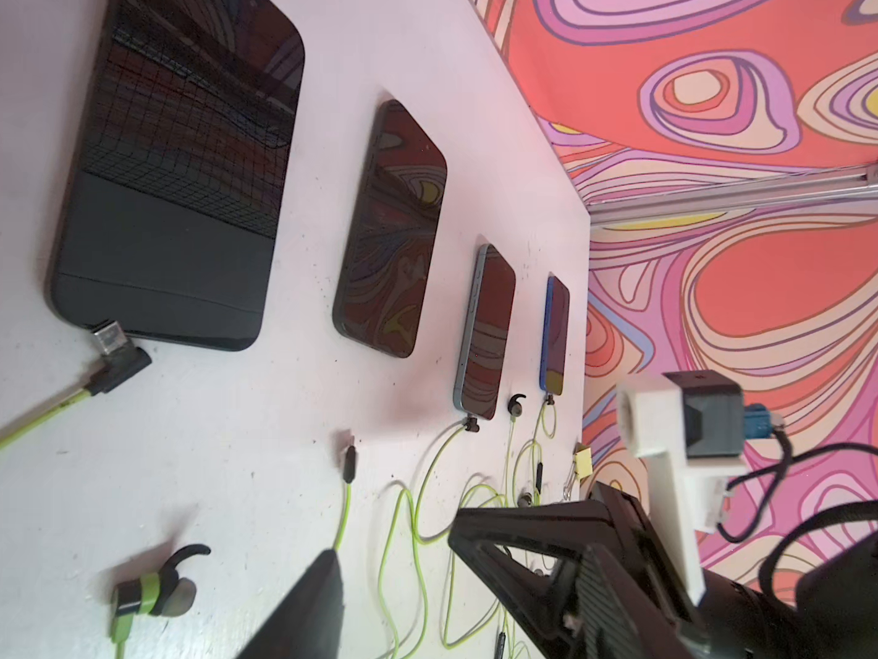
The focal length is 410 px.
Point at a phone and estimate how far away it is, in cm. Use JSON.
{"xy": [492, 289], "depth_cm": 39.4}
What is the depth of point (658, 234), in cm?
76.8
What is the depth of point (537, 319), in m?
0.531
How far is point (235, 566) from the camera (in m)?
0.185
